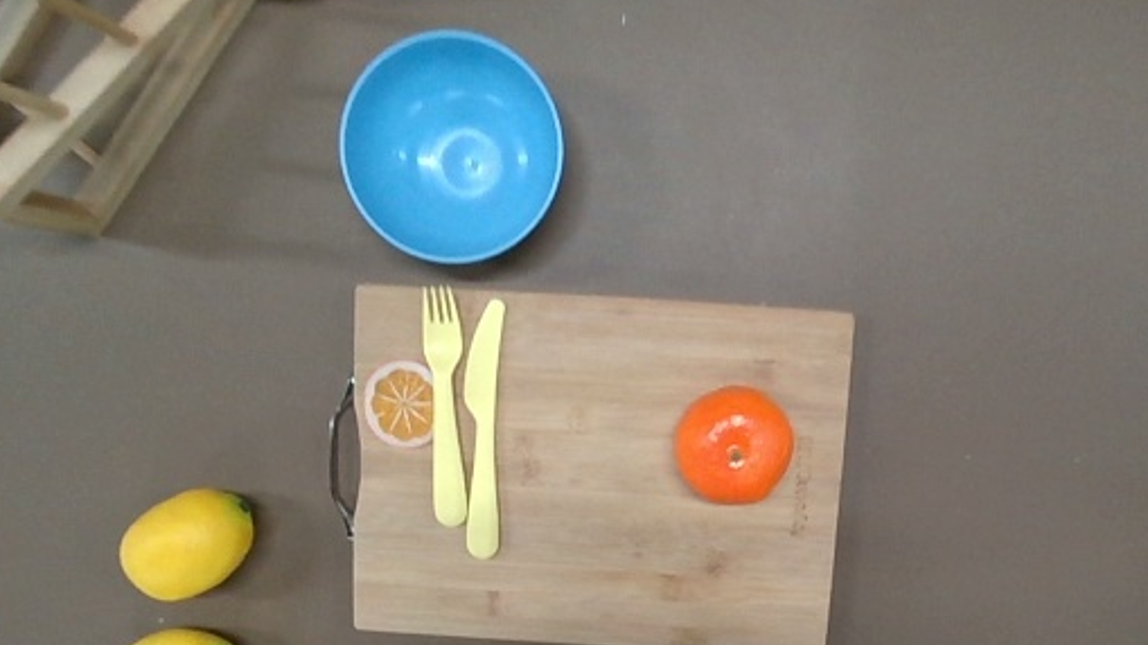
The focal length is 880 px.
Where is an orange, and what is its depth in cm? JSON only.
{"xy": [731, 436], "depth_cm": 52.9}
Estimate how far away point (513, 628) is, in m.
0.608
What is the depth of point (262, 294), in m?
0.587
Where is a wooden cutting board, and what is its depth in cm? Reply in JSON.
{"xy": [616, 558], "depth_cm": 59.9}
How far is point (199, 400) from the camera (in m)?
0.597
